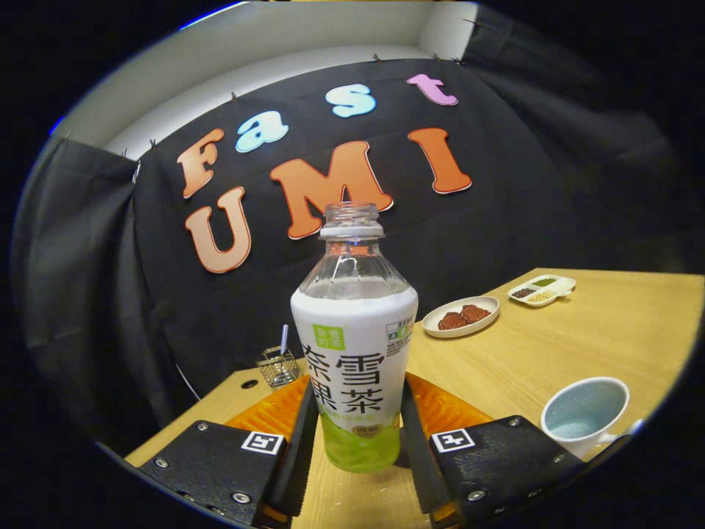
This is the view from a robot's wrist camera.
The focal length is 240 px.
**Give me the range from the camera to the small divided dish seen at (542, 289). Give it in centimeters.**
It's about 42.7 centimeters away.

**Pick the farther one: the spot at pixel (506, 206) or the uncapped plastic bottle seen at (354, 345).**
The spot at pixel (506, 206) is the more distant one.

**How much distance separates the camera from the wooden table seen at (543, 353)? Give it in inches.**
Close to 9.0 inches.

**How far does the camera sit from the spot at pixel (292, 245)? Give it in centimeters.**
It's 69.1 centimeters away.

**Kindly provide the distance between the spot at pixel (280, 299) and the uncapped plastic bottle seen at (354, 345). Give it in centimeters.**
About 64.6 centimeters apart.

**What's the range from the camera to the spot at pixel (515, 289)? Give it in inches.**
19.8 inches or so.

